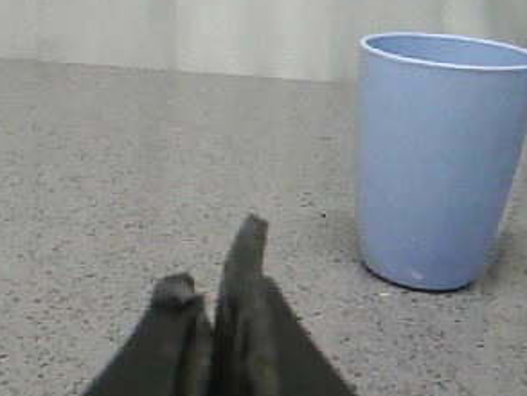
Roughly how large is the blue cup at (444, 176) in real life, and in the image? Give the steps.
Physical span ~ 12.1 cm
Edge pixels: (438, 290), (452, 37)
Span in the image = sqrt((452 - 438)**2 + (290 - 37)**2) = 253 px
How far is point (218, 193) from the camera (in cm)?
50.0
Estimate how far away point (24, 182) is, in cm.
49.6
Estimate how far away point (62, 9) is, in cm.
78.0
